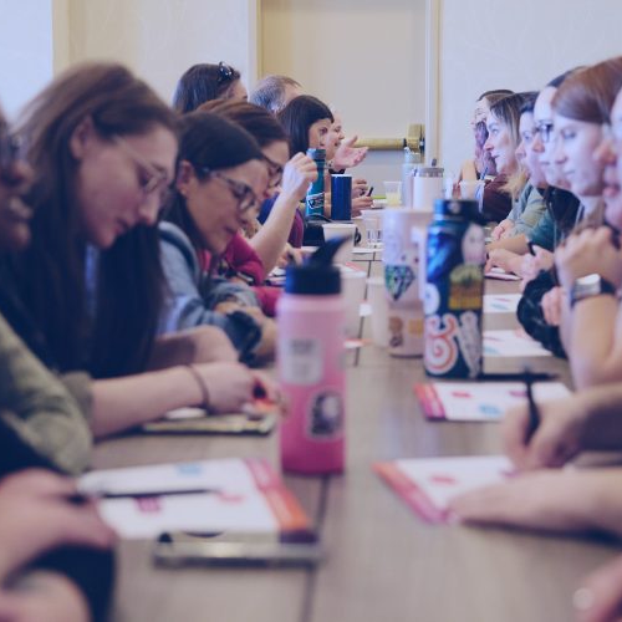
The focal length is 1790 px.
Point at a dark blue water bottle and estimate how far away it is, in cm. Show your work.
Pixel: (454, 290)
Edges: (452, 377), (455, 199)
Size in pixels = sqrt((455 - 452)^2 + (377 - 199)^2) = 178 px
Physical size: about 24.3 cm
Depth = focal length * physical size / size in pixels = 1790 * 24.3 / 178 = 244.4 cm
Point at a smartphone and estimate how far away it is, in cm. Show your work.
Pixel: (236, 550)
Edges: (153, 550), (321, 551)
Size in pixels = sqrt((321 - 153)^2 + (551 - 550)^2) = 168 px
Physical size: about 15.5 cm
Depth = focal length * physical size / size in pixels = 1790 * 15.5 / 168 = 165.1 cm
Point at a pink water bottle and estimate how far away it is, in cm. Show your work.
Pixel: (312, 365)
Edges: (310, 474), (327, 240)
Size in pixels = sqrt((327 - 310)^2 + (474 - 240)^2) = 235 px
Physical size: about 24.5 cm
Depth = focal length * physical size / size in pixels = 1790 * 24.5 / 235 = 186.6 cm
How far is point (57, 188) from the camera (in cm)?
233.9
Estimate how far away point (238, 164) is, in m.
3.104
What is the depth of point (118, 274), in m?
2.502
